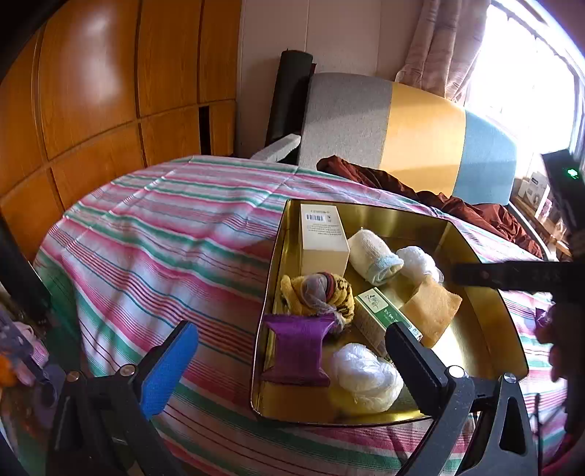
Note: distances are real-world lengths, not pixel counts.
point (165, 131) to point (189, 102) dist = 8 in
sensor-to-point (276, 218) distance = 14 in
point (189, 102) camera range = 30 in
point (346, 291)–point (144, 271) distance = 10 in
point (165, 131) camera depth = 28 in
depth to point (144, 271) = 10 in
